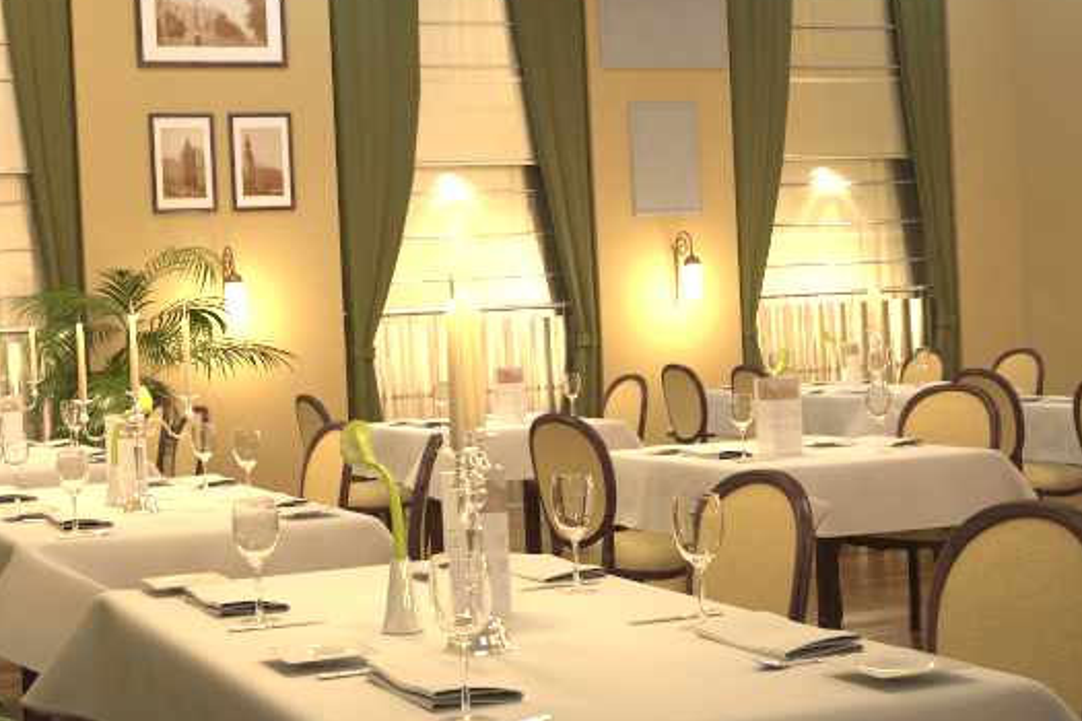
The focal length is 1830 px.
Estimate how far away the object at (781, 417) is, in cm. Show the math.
Endpoints: (775, 376), (779, 457)
Actual size ≈ 28.6 cm
Size in pixels = sqrt((779 - 775)^2 + (457 - 376)^2) = 81 px
Distance from the camera = focal length * actual size / size in pixels = 1830 * 28.6 / 81 = 646.1 cm
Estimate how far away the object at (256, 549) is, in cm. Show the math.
Endpoints: (251, 496), (261, 624)
Actual size ≈ 24.1 cm
Size in pixels = sqrt((261 - 251)^2 + (624 - 496)^2) = 128 px
Distance from the camera = focal length * actual size / size in pixels = 1830 * 24.1 / 128 = 344.6 cm
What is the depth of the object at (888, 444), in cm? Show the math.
Endpoints: (845, 445), (923, 443)
Actual size ≈ 28.6 cm
Size in pixels = sqrt((923 - 845)^2 + (445 - 443)^2) = 78 px
Distance from the camera = focal length * actual size / size in pixels = 1830 * 28.6 / 78 = 671.0 cm
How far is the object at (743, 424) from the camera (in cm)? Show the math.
Endpoints: (745, 393), (740, 457)
Actual size ≈ 22.3 cm
Size in pixels = sqrt((745 - 740)^2 + (457 - 393)^2) = 64 px
Distance from the camera = focal length * actual size / size in pixels = 1830 * 22.3 / 64 = 637.6 cm
